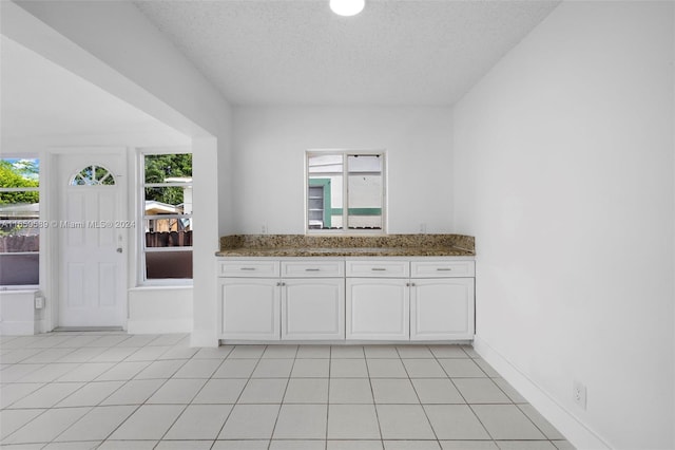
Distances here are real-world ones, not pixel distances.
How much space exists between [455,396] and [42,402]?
2.75 meters

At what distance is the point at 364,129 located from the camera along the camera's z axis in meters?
3.39

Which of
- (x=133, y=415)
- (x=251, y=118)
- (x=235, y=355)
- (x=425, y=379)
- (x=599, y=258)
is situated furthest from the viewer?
(x=251, y=118)

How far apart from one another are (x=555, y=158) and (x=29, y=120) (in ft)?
15.9

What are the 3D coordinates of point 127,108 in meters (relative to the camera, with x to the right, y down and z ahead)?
(-2.00, -1.11, 2.95)

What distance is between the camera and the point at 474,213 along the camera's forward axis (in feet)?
9.48

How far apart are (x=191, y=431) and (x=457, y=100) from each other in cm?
354

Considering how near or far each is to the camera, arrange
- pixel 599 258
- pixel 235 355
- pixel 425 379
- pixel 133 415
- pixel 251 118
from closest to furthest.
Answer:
pixel 599 258 → pixel 133 415 → pixel 425 379 → pixel 235 355 → pixel 251 118

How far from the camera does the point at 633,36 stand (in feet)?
4.39

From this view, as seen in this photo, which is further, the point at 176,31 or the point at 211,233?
the point at 211,233

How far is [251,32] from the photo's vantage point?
2041 mm

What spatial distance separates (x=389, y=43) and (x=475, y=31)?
556mm

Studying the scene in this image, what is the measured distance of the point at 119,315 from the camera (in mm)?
3467

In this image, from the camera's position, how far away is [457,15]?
188cm

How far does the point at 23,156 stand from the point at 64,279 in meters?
1.47

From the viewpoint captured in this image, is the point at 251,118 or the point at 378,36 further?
the point at 251,118

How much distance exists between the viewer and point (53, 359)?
8.93 feet

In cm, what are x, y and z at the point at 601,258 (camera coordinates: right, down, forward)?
(127, 16, 149)

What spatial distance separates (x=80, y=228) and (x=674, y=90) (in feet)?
15.7

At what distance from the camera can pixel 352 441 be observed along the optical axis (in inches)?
65.6

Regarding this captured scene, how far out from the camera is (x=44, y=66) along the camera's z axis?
2227mm

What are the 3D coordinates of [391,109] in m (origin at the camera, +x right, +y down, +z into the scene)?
(0.59, -1.26, 3.38)

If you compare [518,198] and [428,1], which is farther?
[518,198]
